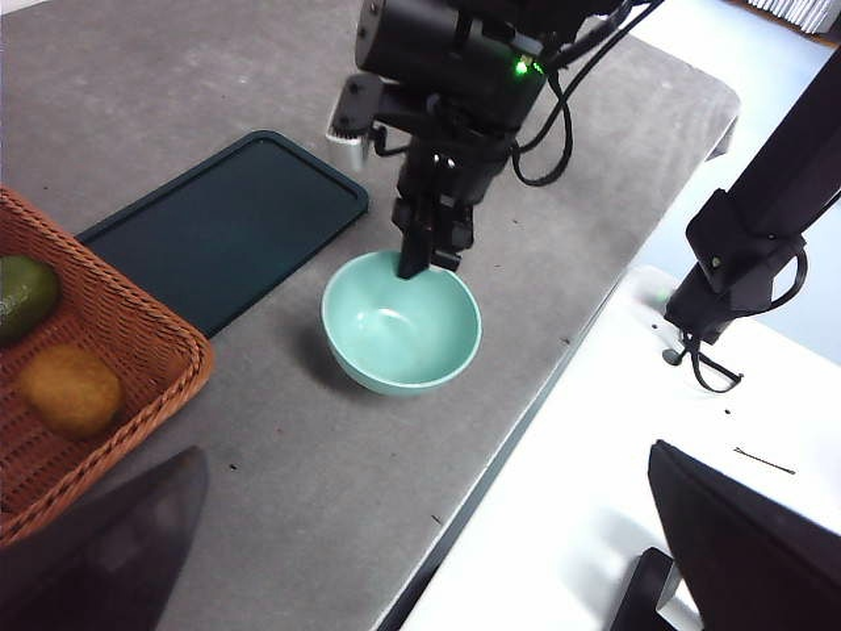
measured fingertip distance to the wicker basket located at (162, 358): 38.9 cm
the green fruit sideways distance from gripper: 30.2 cm to the left
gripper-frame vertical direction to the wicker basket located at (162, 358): down
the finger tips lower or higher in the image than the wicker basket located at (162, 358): lower
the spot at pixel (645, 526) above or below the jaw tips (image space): below
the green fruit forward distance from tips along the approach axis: 32.4 cm
